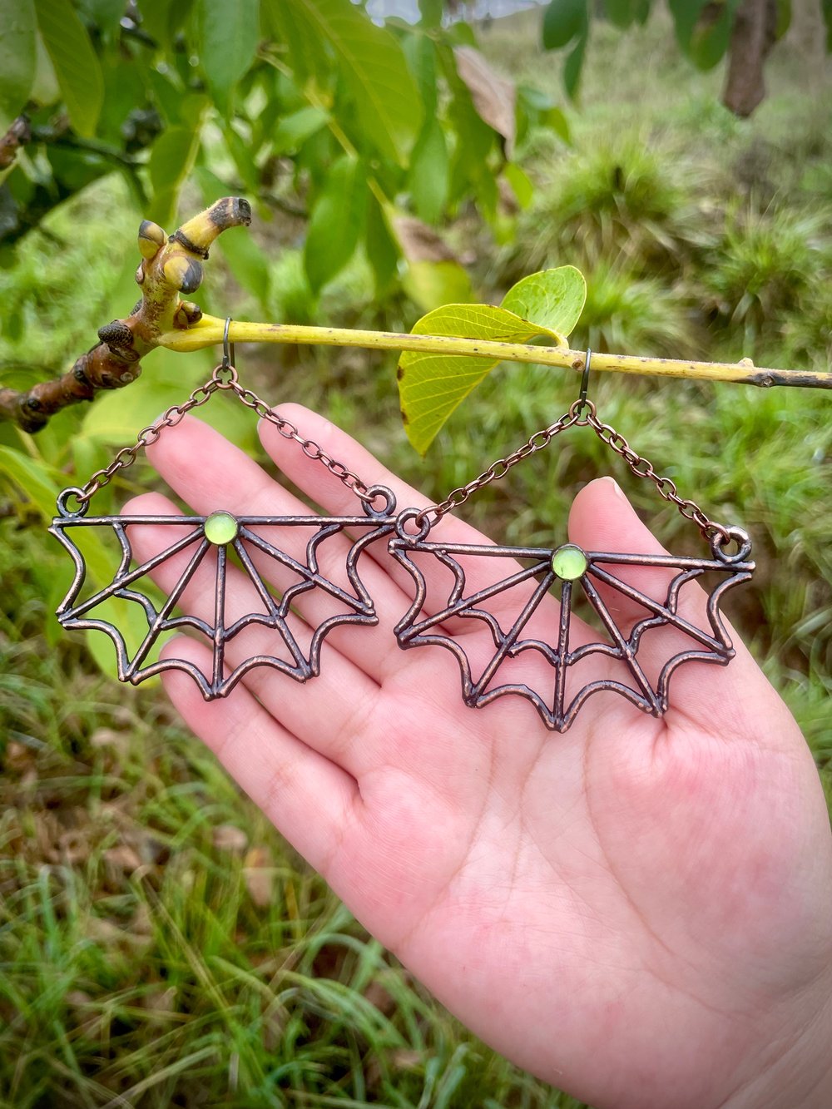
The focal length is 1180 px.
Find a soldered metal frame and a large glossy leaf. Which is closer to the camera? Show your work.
Soldered metal frame: at (559, 648), depth ≈ 21.2 cm
Large glossy leaf: at (482, 322), depth ≈ 18.4 cm
Comparison: 18.4 < 21.2
Answer: large glossy leaf
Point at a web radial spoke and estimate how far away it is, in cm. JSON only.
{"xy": [562, 649], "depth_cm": 21.1}
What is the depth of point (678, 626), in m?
0.21
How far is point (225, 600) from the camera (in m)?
0.23
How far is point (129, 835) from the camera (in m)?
0.31
